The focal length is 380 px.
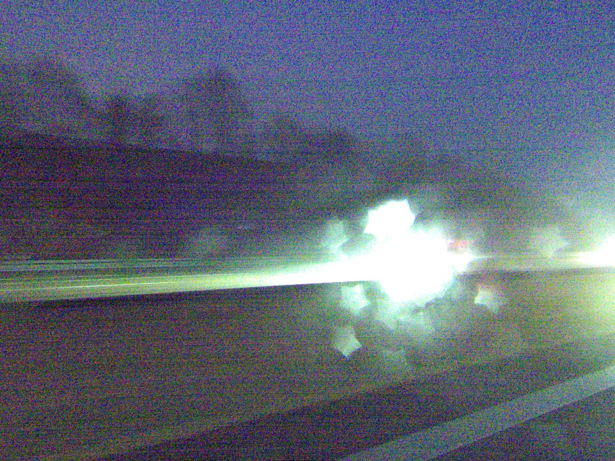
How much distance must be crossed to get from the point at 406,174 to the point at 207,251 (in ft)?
120

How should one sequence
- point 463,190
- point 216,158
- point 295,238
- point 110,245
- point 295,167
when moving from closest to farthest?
point 110,245, point 295,238, point 216,158, point 295,167, point 463,190

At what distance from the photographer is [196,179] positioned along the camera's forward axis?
126 feet

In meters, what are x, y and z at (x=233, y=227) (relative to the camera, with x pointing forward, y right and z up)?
(33.71, -6.59, 0.28)

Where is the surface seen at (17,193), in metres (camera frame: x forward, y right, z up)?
(28.65, -22.04, 2.72)

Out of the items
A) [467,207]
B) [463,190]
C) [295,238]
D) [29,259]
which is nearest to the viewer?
[29,259]

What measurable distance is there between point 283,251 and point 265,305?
97.4 feet

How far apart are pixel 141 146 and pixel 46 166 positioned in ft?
28.4

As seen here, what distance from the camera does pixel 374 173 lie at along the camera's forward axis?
5192 centimetres

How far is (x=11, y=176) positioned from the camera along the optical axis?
28602 millimetres

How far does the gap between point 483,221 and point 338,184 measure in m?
17.5

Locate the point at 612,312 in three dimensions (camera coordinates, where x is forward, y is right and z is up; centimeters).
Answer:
(652, 524, -135)

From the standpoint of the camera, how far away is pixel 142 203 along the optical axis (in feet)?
107

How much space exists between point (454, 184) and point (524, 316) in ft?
202

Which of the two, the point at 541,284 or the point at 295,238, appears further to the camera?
the point at 295,238

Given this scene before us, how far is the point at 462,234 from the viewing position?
42.4 metres

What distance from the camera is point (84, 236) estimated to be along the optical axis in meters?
27.0

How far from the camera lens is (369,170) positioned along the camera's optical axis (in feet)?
170

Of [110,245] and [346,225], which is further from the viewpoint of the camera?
[346,225]

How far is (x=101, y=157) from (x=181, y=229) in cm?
1100

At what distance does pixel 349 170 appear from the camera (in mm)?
51112

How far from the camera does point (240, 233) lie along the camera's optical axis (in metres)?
33.5
